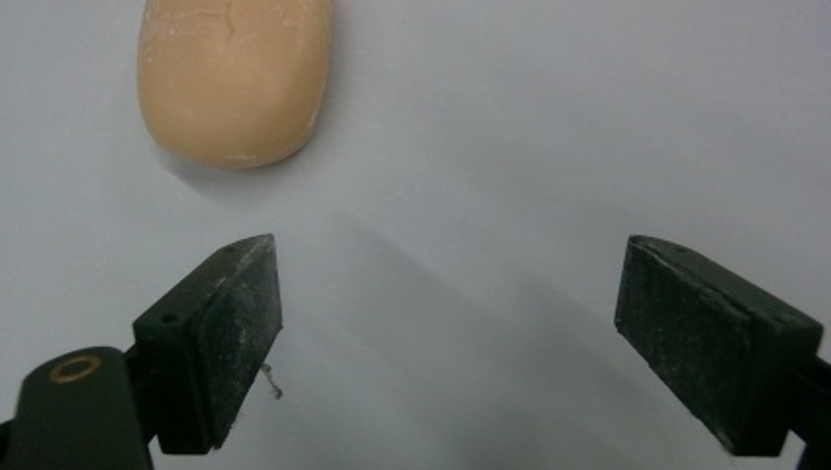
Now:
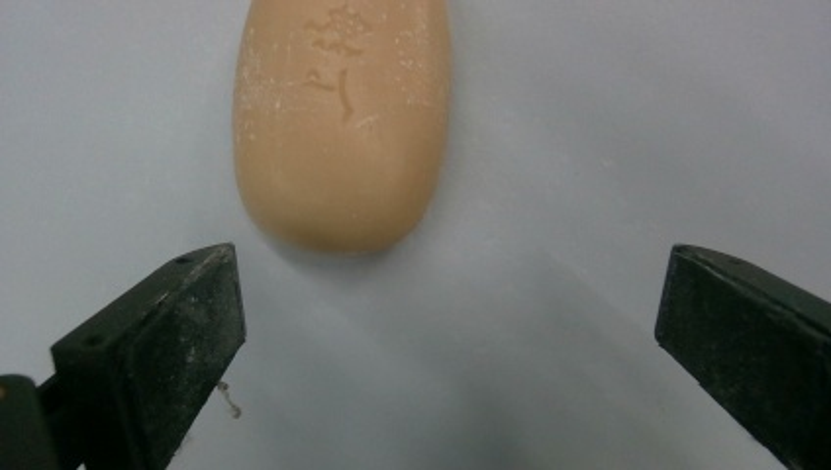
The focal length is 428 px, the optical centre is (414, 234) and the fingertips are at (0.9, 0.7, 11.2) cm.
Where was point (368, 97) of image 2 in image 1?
[249, 20]
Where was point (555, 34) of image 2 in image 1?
out of view
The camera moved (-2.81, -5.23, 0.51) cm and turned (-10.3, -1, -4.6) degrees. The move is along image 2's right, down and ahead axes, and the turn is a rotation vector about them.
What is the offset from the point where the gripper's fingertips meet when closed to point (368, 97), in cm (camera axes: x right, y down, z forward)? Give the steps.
In image 1: (249, 20)
Lens distortion: small
Without the rotation = (249, 20) rotated by (10.3, 1, 4.6) degrees = (261, -99)
Shift in y = -99 - 97 = -196 px
Pixels from centre = -99 - 234 = -333 px
Depth = (focal length · move down - pixels from centre · move ahead) / shift = (428 · (-5.23) - (-333) · 0.51) / (-196) = (-2238.44 - (-169.83)) / (-196) = -2068.61 / (-196) = 10.6 cm
Right of the camera = (x - centre x) · depth / focal length = (368 - 414) · 10.6 / 428 = -1.1 cm
Down from the camera = (y - centre y) · depth / focal length = (97 - 234) · 10.6 / 428 = -3.4 cm
Offset = (right, down, depth) - fingertips = (-1.1, -3.4, 10.6) - (0.9, 0.7, 11.2) = (-2.0, -4.1, -0.6) cm
Between the fingers? no
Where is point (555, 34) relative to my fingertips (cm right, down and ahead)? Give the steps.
In image 1: out of view, so can't triangulate
Estimated depth ≈ 13.1 cm
Right of the camera = (x - centre x) · depth / focal length = (555 - 414) · 13.1 / 428 = 4.3 cm
Down from the camera = (y - centre y) · depth / focal length = (34 - 234) · 13.1 / 428 = -6.1 cm
Offset = (right, down, depth) - fingertips = (4.3, -6.1, 13.1) - (0.9, 0.7, 11.2) = (3.4, -6.8, 1.9) cm
Between the fingers? no
